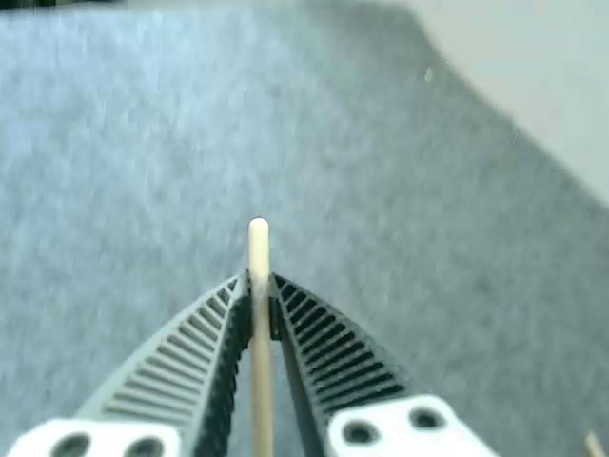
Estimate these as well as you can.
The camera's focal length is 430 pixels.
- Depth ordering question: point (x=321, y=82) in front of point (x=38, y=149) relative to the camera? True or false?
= False.
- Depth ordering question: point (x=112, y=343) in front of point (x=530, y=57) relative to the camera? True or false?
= True.
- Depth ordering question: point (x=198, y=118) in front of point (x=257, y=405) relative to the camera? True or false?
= False.
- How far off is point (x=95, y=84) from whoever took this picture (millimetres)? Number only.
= 277
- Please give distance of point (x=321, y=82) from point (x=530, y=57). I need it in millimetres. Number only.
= 241
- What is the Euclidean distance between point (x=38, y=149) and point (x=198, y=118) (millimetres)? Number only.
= 97
